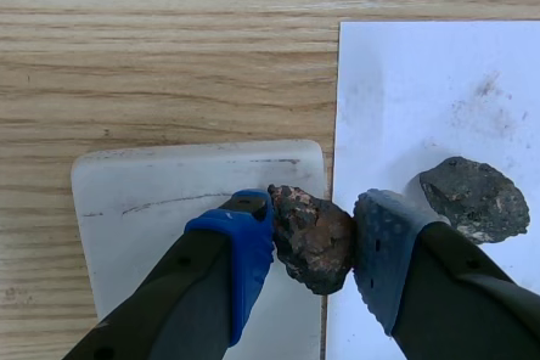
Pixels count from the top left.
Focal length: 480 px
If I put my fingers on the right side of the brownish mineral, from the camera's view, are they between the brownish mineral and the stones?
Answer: Yes.
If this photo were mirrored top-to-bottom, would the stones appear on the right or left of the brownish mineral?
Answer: Right.
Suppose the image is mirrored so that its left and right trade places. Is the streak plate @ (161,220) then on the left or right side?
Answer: Right.
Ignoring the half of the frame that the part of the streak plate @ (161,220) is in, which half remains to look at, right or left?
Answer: Right.
